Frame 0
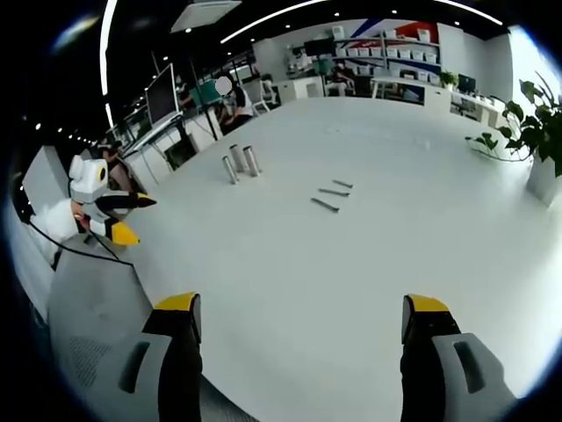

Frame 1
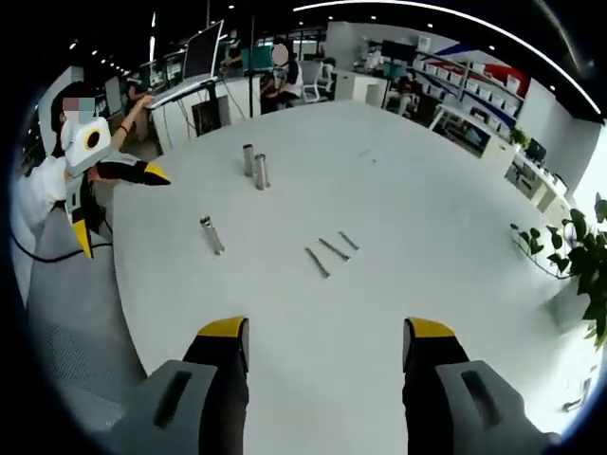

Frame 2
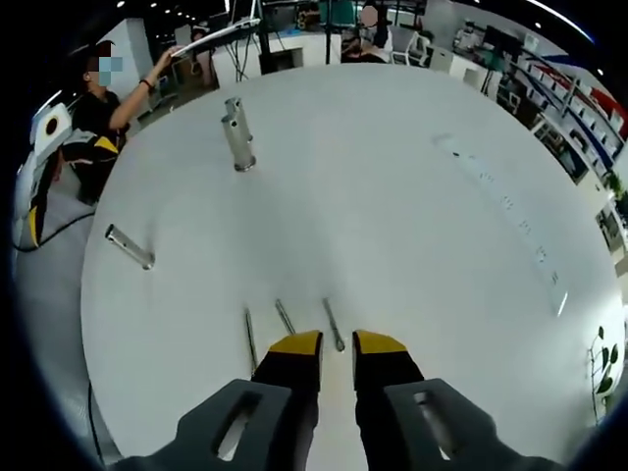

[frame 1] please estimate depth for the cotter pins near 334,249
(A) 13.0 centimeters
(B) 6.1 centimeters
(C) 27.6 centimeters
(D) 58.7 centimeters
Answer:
C
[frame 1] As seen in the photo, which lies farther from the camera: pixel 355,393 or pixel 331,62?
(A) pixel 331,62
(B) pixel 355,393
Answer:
A
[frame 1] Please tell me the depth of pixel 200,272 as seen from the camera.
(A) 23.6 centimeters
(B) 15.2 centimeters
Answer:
A
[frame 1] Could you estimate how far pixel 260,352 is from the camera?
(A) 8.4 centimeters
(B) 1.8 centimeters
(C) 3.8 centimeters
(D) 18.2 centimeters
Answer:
D
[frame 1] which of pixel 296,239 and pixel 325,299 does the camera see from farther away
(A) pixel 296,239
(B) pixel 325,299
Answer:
A
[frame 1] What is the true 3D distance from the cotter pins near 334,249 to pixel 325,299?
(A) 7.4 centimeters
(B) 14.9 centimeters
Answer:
A
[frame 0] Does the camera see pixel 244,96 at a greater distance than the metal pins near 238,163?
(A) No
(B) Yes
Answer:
B
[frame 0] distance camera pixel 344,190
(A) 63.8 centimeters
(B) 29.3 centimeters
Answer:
B
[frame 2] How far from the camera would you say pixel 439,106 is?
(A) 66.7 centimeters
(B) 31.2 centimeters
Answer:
B
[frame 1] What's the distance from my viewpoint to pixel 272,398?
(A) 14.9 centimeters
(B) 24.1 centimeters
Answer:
A
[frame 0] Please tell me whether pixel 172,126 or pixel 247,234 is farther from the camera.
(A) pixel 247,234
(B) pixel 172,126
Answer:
B
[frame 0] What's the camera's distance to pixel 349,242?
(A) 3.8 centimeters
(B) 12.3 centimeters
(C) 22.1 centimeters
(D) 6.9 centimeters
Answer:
C
